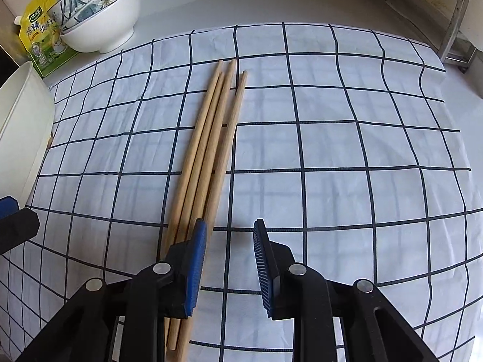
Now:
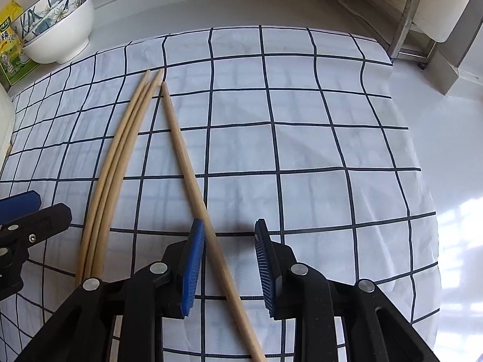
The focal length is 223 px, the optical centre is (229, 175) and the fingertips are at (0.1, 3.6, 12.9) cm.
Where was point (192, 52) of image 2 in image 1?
[265, 46]
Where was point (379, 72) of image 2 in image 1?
[434, 77]
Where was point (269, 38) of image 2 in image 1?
[341, 37]
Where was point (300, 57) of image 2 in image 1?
[369, 58]
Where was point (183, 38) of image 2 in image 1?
[254, 30]
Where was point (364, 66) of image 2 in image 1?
[423, 71]
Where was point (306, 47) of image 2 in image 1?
[375, 49]
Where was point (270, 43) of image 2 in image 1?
[342, 42]
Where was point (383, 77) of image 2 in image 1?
[437, 82]
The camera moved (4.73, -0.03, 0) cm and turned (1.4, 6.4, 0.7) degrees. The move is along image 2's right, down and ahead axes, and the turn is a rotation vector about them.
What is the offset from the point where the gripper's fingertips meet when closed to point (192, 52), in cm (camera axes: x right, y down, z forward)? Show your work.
In image 1: (265, 46)
Lens distortion: too large to triangulate
Depth ≈ 18.6 cm
Right of the camera ≈ -3.5 cm
Down from the camera ≈ -11.7 cm
Offset = (right, down, depth) − fingertips = (-3.5, -11.7, 18.6) − (0.1, 3.6, 12.9) = (-3.6, -15.3, 5.7) cm
Would the fingertips close on that exact spot? no
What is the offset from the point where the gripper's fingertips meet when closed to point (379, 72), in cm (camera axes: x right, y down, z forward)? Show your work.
In image 1: (434, 77)
Lens distortion: too large to triangulate
Depth ≈ 15.9 cm
Right of the camera ≈ 14.3 cm
Down from the camera ≈ -9.8 cm
Offset = (right, down, depth) − fingertips = (14.3, -9.8, 15.9) − (0.1, 3.6, 12.9) = (14.2, -13.4, 3.0) cm
Would the fingertips close on that exact spot? no
